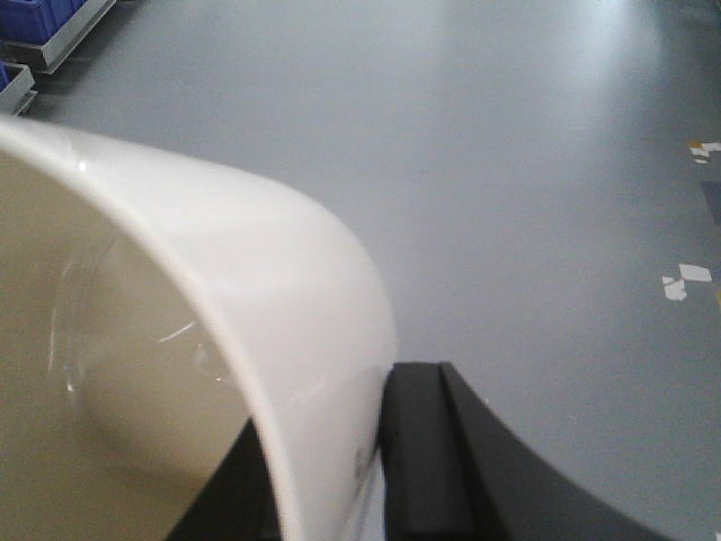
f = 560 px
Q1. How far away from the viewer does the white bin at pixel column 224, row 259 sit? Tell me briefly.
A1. 8.4 cm from the camera.

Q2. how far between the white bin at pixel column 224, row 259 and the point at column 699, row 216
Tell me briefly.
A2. Just about 164.3 cm.

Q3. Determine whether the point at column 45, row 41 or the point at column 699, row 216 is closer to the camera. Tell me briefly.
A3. The point at column 699, row 216, by the look of it.

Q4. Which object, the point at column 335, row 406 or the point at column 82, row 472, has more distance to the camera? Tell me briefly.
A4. It's the point at column 82, row 472.

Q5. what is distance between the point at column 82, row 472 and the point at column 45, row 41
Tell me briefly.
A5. It's about 212.9 cm.

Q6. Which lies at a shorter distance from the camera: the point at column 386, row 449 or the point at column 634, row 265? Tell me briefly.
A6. That's the point at column 386, row 449.

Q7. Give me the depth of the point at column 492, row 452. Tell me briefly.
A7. About 8.4 cm.

